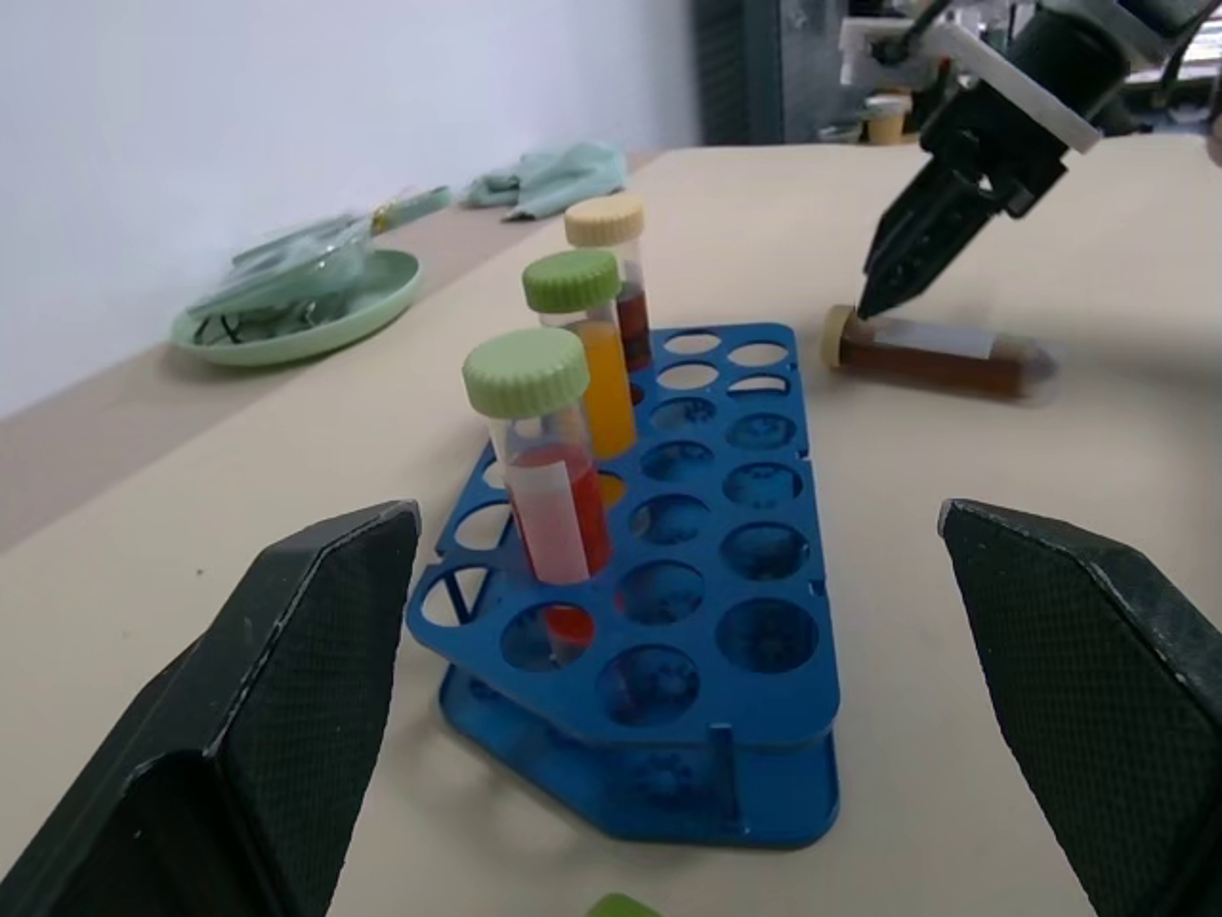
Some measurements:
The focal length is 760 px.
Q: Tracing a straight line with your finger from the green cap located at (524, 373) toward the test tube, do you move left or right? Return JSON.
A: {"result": "right"}
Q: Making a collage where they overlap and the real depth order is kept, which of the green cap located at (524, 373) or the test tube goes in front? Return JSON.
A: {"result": "the green cap"}
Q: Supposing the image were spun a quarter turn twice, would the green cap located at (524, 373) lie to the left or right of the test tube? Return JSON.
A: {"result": "right"}
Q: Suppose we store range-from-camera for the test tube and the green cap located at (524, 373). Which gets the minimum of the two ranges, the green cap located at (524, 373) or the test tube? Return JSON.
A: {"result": "the green cap"}
